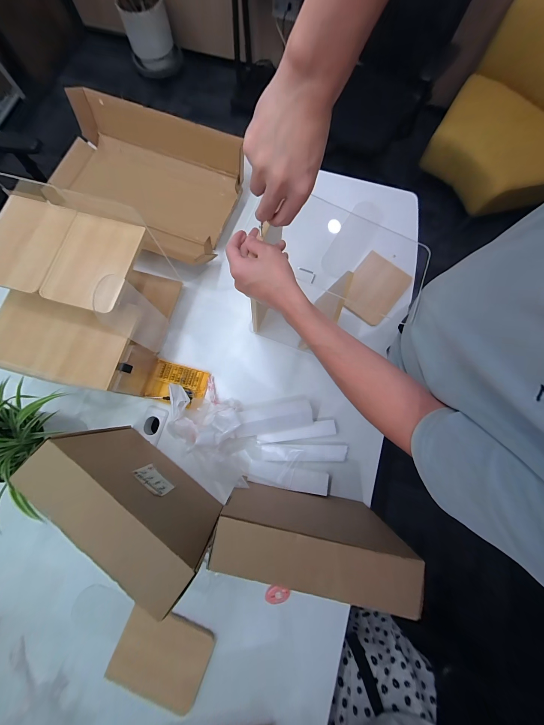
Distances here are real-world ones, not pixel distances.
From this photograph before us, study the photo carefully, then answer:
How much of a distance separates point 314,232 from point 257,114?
619 millimetres

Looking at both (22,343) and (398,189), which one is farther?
(398,189)

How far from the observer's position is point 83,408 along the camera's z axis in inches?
27.25

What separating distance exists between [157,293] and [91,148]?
58.2 centimetres

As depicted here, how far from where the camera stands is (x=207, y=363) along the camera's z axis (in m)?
0.721

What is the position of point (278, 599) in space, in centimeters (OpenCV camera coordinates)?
(1.4, 58.6, 62.4)

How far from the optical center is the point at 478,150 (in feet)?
4.519

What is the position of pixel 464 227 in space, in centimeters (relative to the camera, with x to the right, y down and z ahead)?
(121.6, -84.6, 161.2)

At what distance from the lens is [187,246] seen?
795 mm

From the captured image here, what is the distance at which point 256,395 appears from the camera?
71.3 centimetres

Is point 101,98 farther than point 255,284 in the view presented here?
Yes

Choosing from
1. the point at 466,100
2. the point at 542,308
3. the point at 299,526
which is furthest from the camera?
the point at 466,100

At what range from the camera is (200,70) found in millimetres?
1847

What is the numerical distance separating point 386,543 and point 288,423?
32.4 cm

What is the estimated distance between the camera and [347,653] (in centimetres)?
80.5

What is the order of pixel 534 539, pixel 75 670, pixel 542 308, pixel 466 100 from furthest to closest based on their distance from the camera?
pixel 466 100, pixel 75 670, pixel 542 308, pixel 534 539

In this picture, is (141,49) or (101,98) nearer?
(101,98)

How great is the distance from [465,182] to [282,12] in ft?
4.784

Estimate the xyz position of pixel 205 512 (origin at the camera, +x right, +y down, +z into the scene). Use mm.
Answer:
(-152, 345, 576)

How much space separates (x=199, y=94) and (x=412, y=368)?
2486 millimetres

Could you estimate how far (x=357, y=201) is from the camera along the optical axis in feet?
2.716

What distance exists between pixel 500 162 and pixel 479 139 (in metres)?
0.172

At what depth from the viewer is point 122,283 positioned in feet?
1.645
